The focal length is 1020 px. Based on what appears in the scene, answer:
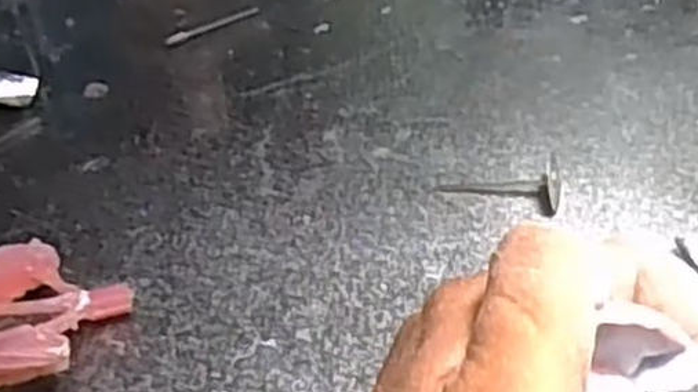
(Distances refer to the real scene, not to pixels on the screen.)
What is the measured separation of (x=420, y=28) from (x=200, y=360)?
201mm

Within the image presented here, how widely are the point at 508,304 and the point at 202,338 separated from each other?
6.13 inches

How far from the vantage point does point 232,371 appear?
326 millimetres

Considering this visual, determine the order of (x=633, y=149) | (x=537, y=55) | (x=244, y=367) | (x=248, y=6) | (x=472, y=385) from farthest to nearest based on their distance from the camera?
(x=248, y=6) → (x=537, y=55) → (x=633, y=149) → (x=244, y=367) → (x=472, y=385)

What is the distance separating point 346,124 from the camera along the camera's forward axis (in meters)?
0.414

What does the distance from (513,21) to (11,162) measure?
0.225 m

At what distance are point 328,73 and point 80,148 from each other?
10.8 cm

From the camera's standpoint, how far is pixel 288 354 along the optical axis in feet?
1.080

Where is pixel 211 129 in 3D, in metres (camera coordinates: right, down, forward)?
(-0.056, -0.027, 0.418)

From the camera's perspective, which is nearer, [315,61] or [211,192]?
[211,192]

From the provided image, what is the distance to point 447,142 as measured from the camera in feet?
1.308

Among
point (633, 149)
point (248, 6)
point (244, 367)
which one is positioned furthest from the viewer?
point (248, 6)

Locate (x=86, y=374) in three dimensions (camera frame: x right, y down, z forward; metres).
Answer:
(-0.082, 0.056, 0.330)

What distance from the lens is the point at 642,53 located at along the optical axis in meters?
0.434

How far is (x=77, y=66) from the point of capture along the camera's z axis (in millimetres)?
460

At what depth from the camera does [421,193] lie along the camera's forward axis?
0.380 m

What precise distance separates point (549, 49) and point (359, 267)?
0.150 meters

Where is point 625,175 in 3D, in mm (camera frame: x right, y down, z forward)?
(103, -7, 377)

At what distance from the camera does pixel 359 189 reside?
0.385m

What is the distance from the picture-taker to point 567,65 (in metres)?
0.432

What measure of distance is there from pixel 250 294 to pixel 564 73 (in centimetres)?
17.0

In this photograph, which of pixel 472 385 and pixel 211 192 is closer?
pixel 472 385

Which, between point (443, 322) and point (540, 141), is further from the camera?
point (540, 141)
